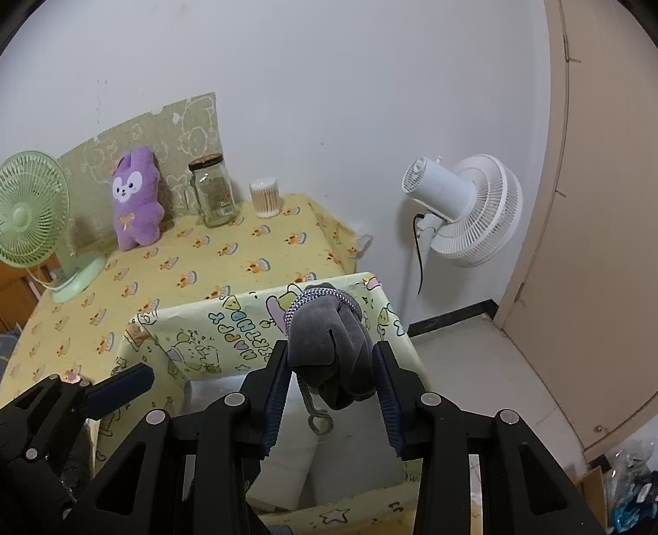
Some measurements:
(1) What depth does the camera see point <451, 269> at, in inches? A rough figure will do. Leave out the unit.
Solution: 37
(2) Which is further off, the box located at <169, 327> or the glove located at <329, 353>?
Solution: box
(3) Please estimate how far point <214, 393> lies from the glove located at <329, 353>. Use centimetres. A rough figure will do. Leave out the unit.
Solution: 17
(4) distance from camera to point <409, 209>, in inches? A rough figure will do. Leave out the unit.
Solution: 29
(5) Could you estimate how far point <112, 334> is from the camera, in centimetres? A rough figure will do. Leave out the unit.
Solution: 28
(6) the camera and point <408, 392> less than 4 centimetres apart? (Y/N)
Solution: N
